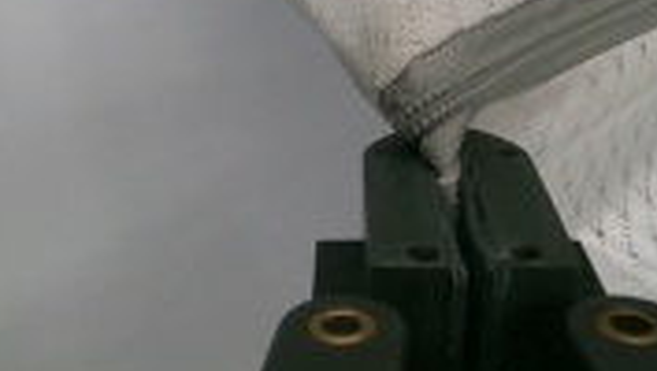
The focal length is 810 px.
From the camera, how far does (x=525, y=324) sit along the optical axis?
76 millimetres

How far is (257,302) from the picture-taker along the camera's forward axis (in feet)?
0.524

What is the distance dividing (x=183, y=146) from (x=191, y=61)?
2.5 centimetres

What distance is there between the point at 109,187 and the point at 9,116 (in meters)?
0.029

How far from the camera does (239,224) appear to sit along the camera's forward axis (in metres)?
0.169

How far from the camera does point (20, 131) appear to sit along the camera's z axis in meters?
0.175

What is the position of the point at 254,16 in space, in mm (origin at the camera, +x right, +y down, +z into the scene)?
(-18, -43, 202)

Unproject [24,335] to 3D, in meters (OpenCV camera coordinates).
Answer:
(-0.055, 0.027, 0.150)

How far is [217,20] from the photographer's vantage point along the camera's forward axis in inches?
7.86

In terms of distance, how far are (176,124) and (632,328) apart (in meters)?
0.128

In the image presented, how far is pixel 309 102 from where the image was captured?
0.621ft

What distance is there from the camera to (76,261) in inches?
6.28

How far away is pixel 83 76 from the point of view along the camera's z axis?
0.607ft

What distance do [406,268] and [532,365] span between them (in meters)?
0.015

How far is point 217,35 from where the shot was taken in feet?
0.647

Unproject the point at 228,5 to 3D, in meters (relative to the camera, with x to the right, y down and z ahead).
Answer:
(-0.025, -0.046, 0.203)
